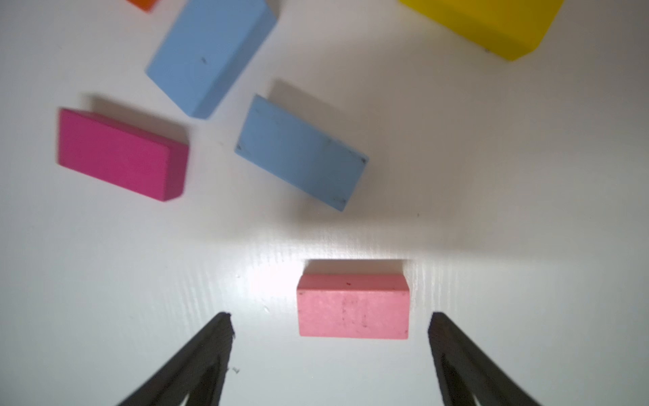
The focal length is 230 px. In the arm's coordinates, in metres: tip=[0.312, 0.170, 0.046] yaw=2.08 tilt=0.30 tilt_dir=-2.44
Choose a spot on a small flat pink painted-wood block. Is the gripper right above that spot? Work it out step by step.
Small flat pink painted-wood block: at (353, 305)
Going straight down, the gripper lands at: (330, 295)
Gap right in the picture ≈ 0.012 m
Gap up in the picture ≈ -0.005 m
Picture right, in the arm's axes = (cos(yaw), sin(yaw)) = (cos(2.08), sin(2.08)) = (-0.487, 0.873)
Picture up, in the arm's axes = (-sin(yaw), cos(yaw)) = (-0.873, -0.487)
Move = gap right · picture right + gap up · picture up = 0.012 · (-0.487, 0.873) + (-0.005) · (-0.873, -0.487) = (-0.001, 0.013) m
Target = tip + move = (0.312, 0.170) + (-0.001, 0.013) = (0.311, 0.183) m
Distance to move = √((-0.001)² + 0.013²) = 0.013 m
Lined up (within 0.02 m)? 0.013 < 0.02, so yes
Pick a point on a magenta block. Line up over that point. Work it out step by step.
Magenta block: at (119, 154)
Going straight down, the gripper lands at: (330, 295)
Gap right in the picture ≈ -0.107 m
Gap up in the picture ≈ 0.068 m
Picture right, in the arm's axes = (cos(yaw), sin(yaw)) = (cos(2.08), sin(2.08)) = (-0.487, 0.873)
Picture up, in the arm's axes = (-sin(yaw), cos(yaw)) = (-0.873, -0.487)
Move = gap right · picture right + gap up · picture up = -0.107 · (-0.487, 0.873) + 0.068 · (-0.873, -0.487) = (-0.007, -0.127) m
Target = tip + move = (0.312, 0.170) + (-0.007, -0.127) = (0.305, 0.043) m
Distance to move = √((-0.007)² + (-0.127)²) = 0.127 m
Lined up to begin with (within 0.02 m)? 0.127 ≥ 0.02, so no
